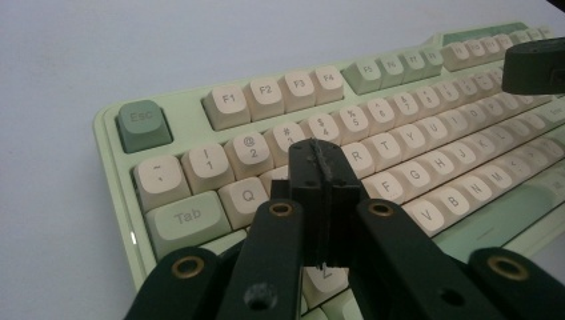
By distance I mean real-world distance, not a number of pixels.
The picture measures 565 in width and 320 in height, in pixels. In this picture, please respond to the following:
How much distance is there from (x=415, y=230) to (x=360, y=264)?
0.054 ft

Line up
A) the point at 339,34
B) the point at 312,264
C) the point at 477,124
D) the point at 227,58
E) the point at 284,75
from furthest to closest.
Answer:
1. the point at 339,34
2. the point at 227,58
3. the point at 477,124
4. the point at 284,75
5. the point at 312,264

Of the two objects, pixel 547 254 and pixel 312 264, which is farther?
pixel 547 254

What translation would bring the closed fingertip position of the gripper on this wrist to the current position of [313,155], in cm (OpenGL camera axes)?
(0.0, 0.4, 1.7)

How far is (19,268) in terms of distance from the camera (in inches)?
4.45

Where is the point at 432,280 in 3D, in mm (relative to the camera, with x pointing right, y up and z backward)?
(26, -21, -50)

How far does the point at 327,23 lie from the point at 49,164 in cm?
23.2

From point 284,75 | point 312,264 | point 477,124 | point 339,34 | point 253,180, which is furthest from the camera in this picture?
point 339,34

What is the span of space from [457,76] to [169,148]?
0.634ft

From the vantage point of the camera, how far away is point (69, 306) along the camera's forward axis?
110 millimetres

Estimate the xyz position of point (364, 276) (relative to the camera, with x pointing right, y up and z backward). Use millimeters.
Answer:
(20, -28, -70)

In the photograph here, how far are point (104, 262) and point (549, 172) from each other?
0.774ft

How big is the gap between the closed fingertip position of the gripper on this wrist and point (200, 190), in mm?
44

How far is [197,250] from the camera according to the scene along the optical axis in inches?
2.47

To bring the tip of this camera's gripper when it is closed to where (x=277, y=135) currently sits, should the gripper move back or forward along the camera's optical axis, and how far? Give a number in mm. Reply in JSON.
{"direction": "forward", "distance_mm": 18}

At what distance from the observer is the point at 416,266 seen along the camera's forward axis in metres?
0.054

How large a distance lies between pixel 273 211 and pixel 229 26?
198 mm

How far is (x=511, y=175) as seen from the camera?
0.155 meters

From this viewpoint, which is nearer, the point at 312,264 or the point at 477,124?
the point at 312,264

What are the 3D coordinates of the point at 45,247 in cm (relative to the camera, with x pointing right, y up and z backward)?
(-9.8, -3.6, -11.9)

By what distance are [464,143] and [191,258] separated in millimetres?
160

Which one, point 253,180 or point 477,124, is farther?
point 477,124

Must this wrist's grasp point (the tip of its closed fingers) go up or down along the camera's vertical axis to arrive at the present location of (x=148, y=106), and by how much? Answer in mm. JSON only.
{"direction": "up", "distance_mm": 24}

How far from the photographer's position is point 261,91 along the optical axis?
0.453ft

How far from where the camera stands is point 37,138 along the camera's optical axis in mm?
144

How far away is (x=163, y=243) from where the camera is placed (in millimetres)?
99

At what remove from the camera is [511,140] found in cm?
17.0
